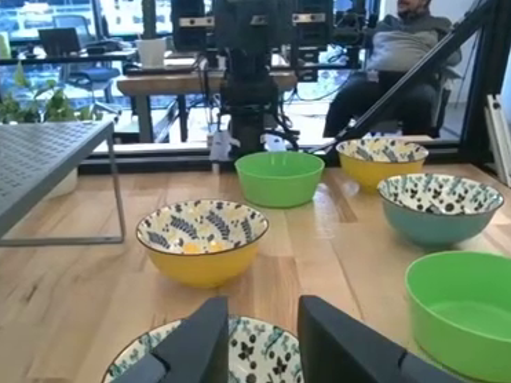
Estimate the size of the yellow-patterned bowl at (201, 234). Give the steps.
True span: about 10.6 cm
Edge pixels: (142, 243), (256, 243)
Apparent span = 256 - 142 = 114 px
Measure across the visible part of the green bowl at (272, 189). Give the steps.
True span: about 10.3 cm
Edge pixels: (240, 179), (320, 179)
Apparent span = 320 - 240 = 80 px
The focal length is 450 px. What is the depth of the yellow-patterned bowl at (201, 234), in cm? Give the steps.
Distance from the camera = focal length * true span / apparent span = 450 * 10.6 / 114 = 41.8 cm
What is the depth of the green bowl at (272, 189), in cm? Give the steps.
Distance from the camera = focal length * true span / apparent span = 450 * 10.3 / 80 = 57.9 cm
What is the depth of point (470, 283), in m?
0.369
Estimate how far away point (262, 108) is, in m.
0.691
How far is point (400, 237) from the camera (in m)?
0.496
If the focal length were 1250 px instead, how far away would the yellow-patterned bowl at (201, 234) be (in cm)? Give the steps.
Distance from the camera = focal length * true span / apparent span = 1250 * 10.6 / 114 = 116.2 cm
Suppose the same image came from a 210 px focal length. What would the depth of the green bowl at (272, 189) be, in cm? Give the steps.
Distance from the camera = focal length * true span / apparent span = 210 * 10.3 / 80 = 27.0 cm
